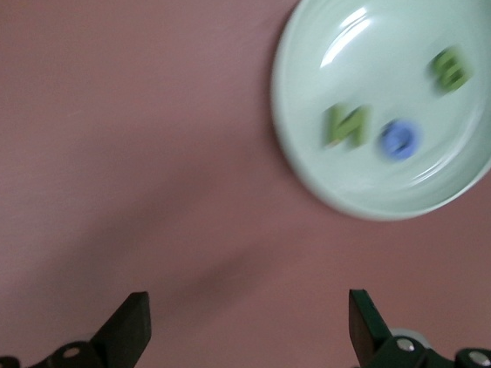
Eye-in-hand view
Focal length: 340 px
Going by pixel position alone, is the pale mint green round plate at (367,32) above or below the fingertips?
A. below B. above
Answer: B
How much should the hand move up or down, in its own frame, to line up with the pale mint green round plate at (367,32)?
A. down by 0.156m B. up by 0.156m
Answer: B
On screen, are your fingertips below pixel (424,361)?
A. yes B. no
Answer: B
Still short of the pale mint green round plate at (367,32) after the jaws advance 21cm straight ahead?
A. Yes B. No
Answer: B
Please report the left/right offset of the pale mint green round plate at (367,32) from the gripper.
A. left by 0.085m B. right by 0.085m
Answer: B
